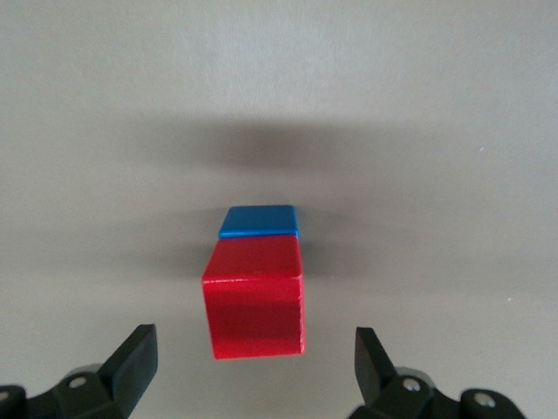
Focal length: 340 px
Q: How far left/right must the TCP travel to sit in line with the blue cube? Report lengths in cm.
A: The lateral shift required before the jaws line up with the blue cube is 0.3 centimeters left.
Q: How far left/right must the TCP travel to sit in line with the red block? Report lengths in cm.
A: The lateral shift required before the jaws line up with the red block is 0.2 centimeters left.
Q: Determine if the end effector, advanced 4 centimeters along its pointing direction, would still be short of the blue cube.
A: yep
